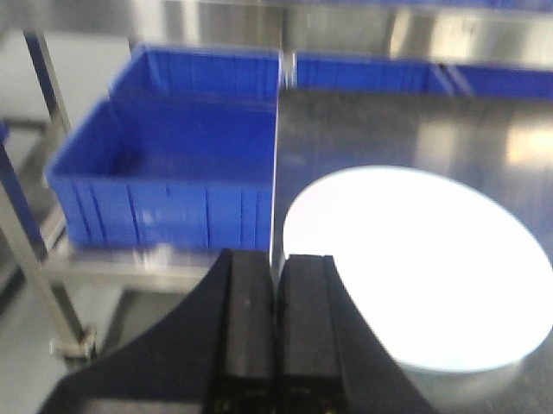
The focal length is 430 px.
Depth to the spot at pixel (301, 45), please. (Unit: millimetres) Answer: 519 millimetres
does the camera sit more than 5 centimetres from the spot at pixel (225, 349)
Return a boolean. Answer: true
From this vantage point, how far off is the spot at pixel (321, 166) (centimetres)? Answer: 41.2 centimetres
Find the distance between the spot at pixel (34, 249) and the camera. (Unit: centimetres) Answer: 82.6 centimetres
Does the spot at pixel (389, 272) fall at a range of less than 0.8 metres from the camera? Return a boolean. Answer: true
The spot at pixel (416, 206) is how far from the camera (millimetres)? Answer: 353 millimetres
